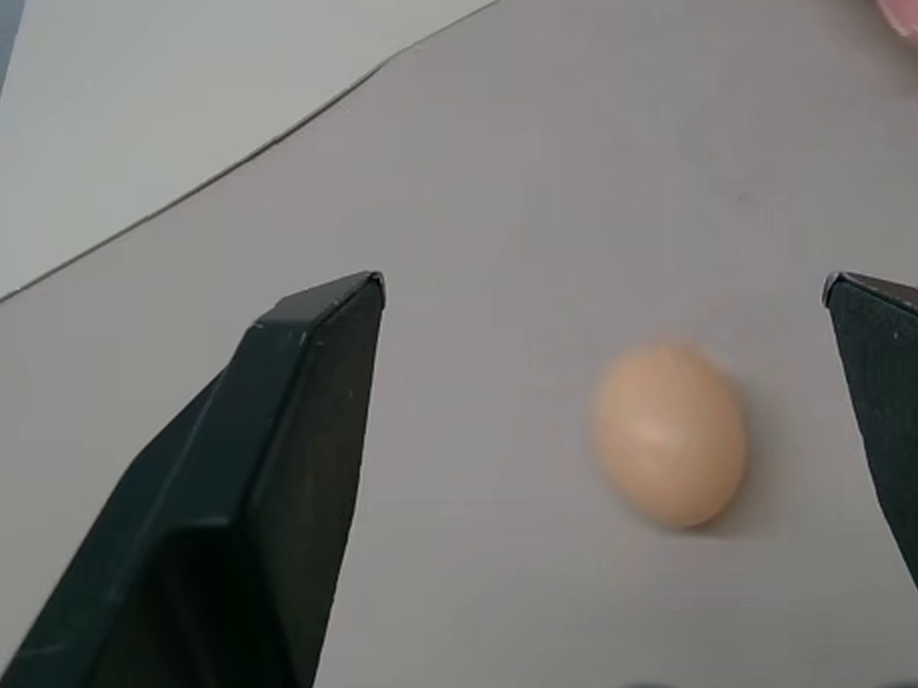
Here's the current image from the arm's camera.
Give the depth of the egg at column 673, row 433 relative to the camera. A rough figure will do. Reply in plain English. It's roughly 19 cm from the lens.
Width across the egg at column 673, row 433, please. A rough figure will do. Reply in plain English. About 4 cm, judging by the image.
